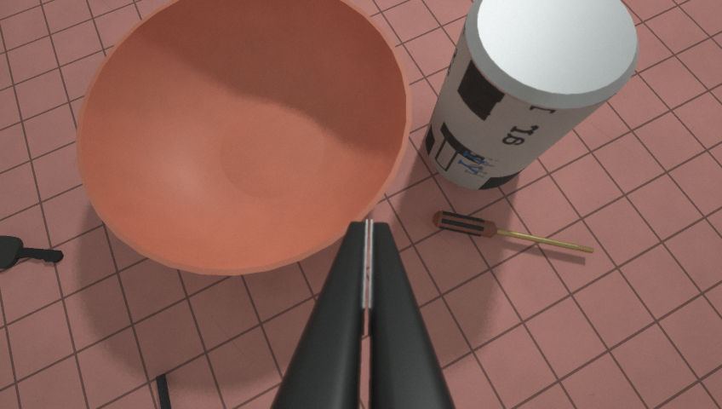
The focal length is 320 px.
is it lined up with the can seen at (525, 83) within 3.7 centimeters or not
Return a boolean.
false
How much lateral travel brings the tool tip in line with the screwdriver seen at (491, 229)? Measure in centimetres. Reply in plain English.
I need to move sideways to line up with the screwdriver seen at (491, 229), and the move is 8.1 centimeters right.
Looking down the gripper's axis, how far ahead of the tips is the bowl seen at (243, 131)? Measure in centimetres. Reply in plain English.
The bowl seen at (243, 131) lies ahead of the gripper tips, along the gripper axis, by 13.6 centimeters.
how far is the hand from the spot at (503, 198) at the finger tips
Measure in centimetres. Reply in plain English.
The distance from the fingertips to the spot at (503, 198) is 15.1 centimeters.
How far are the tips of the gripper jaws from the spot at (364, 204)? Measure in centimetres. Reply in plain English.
The gap between the jaw tips and the spot at (364, 204) is about 7.2 centimeters.
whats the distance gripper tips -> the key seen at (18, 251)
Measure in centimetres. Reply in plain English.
The distance from the fingertips to the key seen at (18, 251) is 26.4 centimeters.
